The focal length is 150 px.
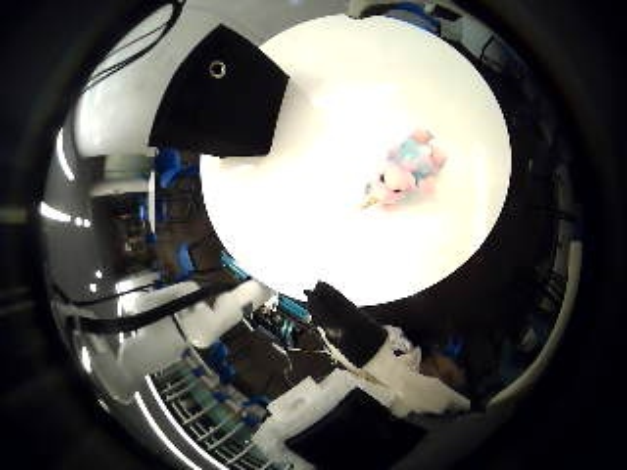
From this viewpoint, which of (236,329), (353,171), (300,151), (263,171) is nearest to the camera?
(353,171)

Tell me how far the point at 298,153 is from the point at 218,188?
371 millimetres

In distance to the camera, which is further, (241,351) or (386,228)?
(241,351)

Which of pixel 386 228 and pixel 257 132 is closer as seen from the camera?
pixel 386 228

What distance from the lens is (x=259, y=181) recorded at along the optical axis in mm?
404

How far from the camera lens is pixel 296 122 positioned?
12.87 inches

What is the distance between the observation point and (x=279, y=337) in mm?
671

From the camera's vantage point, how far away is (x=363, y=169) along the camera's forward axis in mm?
279

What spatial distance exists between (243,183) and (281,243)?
0.236 meters

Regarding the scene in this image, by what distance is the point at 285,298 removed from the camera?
1.614 ft

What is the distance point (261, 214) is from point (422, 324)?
4.465ft

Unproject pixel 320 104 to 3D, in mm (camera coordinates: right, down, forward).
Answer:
(22, -313, 292)

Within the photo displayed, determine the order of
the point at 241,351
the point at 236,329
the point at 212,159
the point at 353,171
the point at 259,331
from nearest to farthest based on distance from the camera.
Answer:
the point at 353,171, the point at 212,159, the point at 259,331, the point at 236,329, the point at 241,351

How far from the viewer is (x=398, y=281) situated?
0.271 m

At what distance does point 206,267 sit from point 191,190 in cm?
135.5

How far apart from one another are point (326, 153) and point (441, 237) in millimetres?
301

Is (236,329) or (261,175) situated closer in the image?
(261,175)

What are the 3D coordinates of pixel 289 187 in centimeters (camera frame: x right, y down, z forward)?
(-5.8, -11.1, 36.3)

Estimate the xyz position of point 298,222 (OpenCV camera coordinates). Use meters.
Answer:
(-0.032, -0.020, 0.363)

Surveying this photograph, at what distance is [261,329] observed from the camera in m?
0.755

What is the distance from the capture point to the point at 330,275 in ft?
1.121

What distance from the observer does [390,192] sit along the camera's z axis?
0.705 ft

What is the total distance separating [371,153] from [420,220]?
0.541ft
